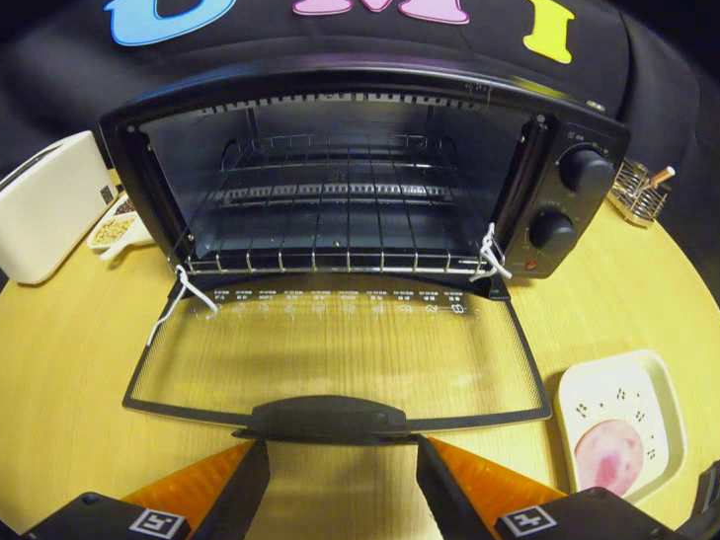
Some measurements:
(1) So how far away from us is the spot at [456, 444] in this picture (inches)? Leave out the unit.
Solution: 6.9
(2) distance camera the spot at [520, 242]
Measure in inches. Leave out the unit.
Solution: 9.0
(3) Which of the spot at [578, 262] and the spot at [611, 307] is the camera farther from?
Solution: spot at [578, 262]
